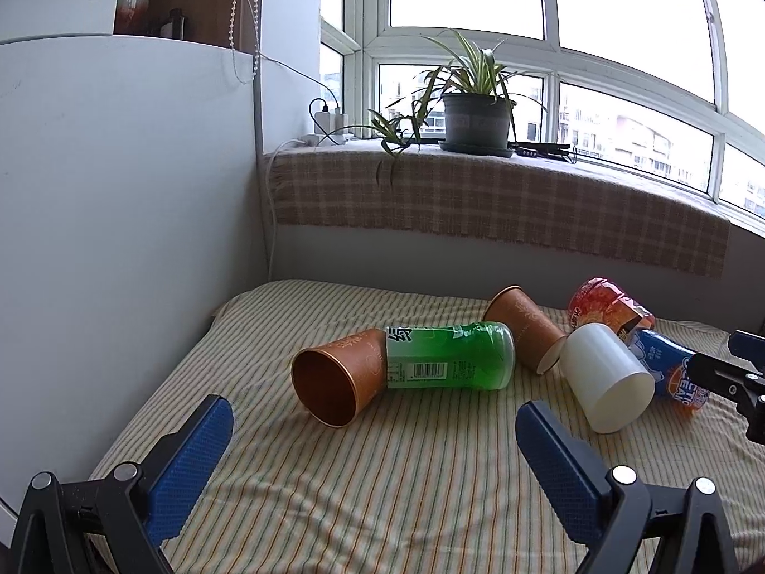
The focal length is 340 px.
[INFO] width of the bottle at <458, 356>: 5.4 centimetres
[INFO] estimated depth of the bottle at <458, 356>: 28.7 centimetres
[INFO] the orange paper cup at <337, 387> depth (from camera): 30.9 centimetres
[INFO] estimated 3D distance, the bottle at <458, 356> to the orange paper cup at <337, 387>: 11.3 centimetres
